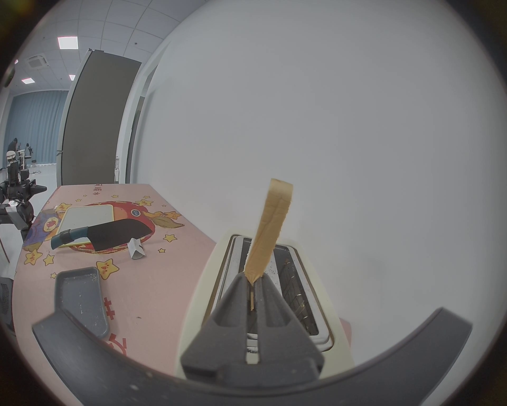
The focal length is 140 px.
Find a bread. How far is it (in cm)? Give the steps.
Location: (270, 228)
Endpoints: (257, 229), (278, 236)
Span in the image = sqrt((278 - 257)^2 + (236 - 229)^2) = 22 px
True span: about 1.1 cm
Distance = focal length * true span / span in the image = 140 * 1.1 / 22 = 7.0 cm
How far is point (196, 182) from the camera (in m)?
0.463
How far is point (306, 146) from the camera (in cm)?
25.7
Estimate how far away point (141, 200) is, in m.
0.540
